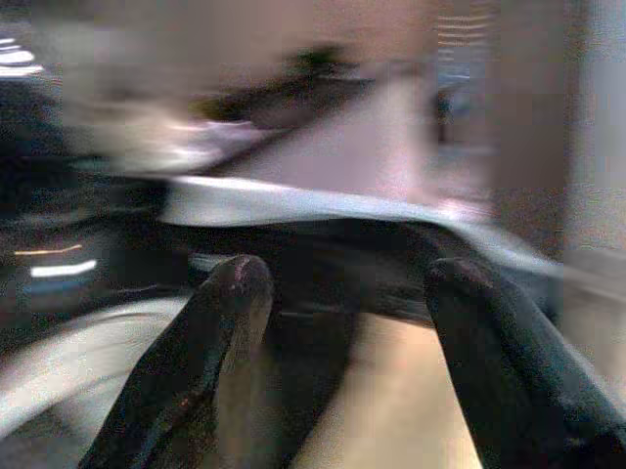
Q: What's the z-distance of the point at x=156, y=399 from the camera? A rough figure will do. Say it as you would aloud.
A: two inches
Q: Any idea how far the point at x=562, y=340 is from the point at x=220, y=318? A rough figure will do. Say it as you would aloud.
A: two inches
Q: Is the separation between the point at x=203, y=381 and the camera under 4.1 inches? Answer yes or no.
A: yes
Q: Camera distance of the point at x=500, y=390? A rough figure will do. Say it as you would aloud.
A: three inches
